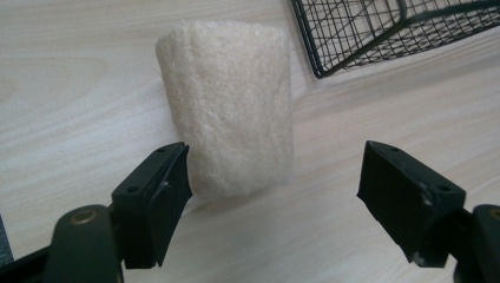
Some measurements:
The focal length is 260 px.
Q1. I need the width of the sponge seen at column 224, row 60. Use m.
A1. Close to 0.055 m.

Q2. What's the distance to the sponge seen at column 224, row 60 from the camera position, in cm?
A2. 10.3 cm.

